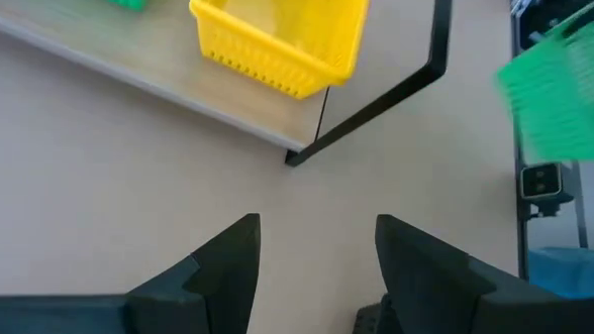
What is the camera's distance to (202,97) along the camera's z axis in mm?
245

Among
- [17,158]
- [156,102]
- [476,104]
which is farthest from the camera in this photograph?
[476,104]

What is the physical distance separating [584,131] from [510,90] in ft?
0.203

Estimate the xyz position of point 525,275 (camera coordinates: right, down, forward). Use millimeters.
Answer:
(277, 132, 397)

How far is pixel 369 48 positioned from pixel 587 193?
15.90 inches

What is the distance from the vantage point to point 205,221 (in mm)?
267

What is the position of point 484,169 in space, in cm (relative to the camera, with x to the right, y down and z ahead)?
(23.8, 0.3, 42.0)

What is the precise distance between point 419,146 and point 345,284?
0.184m

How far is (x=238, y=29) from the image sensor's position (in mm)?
206

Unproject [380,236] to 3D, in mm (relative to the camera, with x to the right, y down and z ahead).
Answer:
(26, 22, 101)

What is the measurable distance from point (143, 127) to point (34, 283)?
0.434ft

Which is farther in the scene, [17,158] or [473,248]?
[473,248]

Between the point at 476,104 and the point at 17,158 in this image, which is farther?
the point at 476,104

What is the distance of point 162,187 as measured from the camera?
26.0cm

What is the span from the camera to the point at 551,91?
0.265m

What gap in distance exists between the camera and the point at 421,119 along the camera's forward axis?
398 mm

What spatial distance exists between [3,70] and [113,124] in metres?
0.083

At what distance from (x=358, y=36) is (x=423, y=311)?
19.9cm

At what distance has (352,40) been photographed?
23.1cm

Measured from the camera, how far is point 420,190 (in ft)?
1.209

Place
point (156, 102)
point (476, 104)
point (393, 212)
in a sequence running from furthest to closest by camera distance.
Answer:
point (476, 104) → point (393, 212) → point (156, 102)

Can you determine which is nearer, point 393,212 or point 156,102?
point 156,102

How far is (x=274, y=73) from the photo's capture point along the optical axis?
0.809 feet
